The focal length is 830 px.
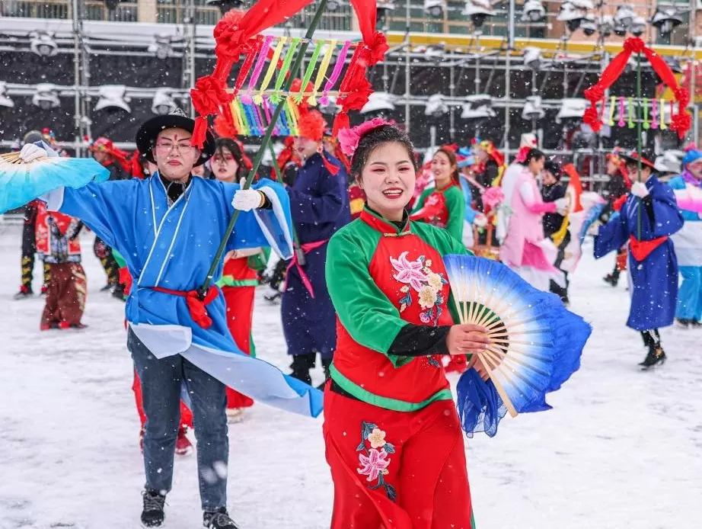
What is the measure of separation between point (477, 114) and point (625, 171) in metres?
9.48

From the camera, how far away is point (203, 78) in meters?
2.89

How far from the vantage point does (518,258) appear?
8336 millimetres

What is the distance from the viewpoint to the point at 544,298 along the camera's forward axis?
217 cm

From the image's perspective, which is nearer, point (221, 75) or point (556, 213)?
point (221, 75)

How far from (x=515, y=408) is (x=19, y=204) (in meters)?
1.89

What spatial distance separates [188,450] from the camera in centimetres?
444

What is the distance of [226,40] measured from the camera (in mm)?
2869

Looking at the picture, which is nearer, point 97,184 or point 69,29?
point 97,184

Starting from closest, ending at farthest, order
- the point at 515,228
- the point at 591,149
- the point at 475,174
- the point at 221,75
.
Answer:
the point at 221,75 → the point at 515,228 → the point at 475,174 → the point at 591,149

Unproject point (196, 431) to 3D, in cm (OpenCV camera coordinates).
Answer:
(-63, 68, 340)

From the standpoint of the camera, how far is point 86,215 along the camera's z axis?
322cm

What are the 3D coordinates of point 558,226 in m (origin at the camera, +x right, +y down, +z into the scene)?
(2.43, -0.45, 9.69)

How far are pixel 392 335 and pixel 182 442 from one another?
267cm

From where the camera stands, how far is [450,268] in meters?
2.31

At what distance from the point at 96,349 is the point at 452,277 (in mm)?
5575

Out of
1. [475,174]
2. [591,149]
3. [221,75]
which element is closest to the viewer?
[221,75]

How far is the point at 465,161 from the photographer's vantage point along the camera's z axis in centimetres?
1134

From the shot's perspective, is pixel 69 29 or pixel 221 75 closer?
pixel 221 75

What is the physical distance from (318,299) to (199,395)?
2.28 m

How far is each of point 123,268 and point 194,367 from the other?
1.36 meters

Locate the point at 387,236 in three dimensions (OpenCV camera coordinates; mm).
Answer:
(105, -79, 2348)

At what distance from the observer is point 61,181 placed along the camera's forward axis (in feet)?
10.2
